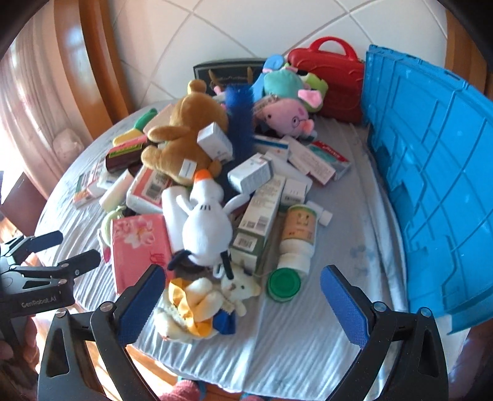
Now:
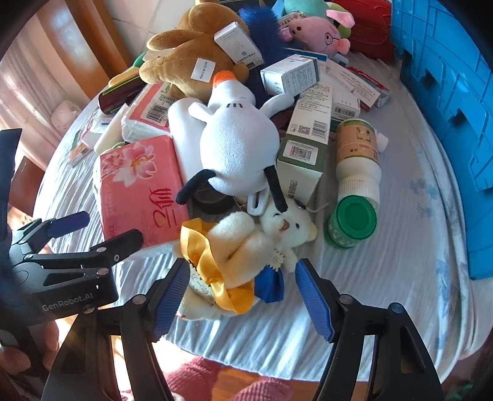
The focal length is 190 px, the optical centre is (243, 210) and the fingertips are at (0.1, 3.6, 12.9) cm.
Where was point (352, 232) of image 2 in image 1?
[280, 293]
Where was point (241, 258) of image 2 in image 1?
[203, 305]
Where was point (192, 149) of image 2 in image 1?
[177, 230]
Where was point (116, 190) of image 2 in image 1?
[126, 250]
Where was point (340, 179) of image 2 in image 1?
[280, 254]
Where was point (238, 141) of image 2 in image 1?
[205, 236]
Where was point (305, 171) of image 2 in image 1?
[247, 255]
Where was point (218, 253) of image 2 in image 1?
[190, 301]
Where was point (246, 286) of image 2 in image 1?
[207, 321]
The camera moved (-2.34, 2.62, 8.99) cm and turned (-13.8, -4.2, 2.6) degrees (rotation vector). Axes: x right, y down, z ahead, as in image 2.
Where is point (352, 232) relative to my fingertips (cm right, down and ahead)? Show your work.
In image 1: (280, 293)
Lens distortion: too large to triangulate
Depth by eye ~ 13.5 cm
Right of the camera ~ 8.9 cm
Down from the camera ~ 1.7 cm
From the fingertips = (right, down, depth) - fingertips = (8.9, 1.7, 13.5) - (0.1, 3.6, 12.9) = (8.8, -1.9, 0.6) cm
Is that point where the fingertips would close? no
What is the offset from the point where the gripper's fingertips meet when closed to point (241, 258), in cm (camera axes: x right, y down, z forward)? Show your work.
In image 1: (203, 305)
Lens distortion: too large to triangulate
Depth by eye ~ 11.8 cm
Right of the camera = (x - centre x) * depth / focal length = (241 - 243) * 11.8 / 190 = -0.1 cm
Down from the camera = (y - centre y) * depth / focal length = (258 - 210) * 11.8 / 190 = 3.0 cm
From the fingertips = (right, down, depth) - fingertips = (-0.1, 3.0, 11.8) - (0.1, 3.6, 12.9) = (-0.2, -0.6, -1.1) cm
Is that point where the fingertips would close? yes
